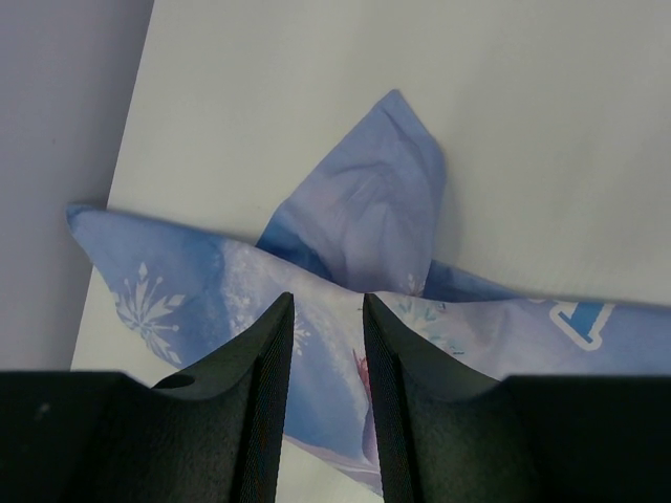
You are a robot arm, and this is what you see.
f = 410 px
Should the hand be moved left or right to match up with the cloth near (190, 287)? Left.
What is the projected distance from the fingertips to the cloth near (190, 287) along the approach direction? ~16.4 centimetres.
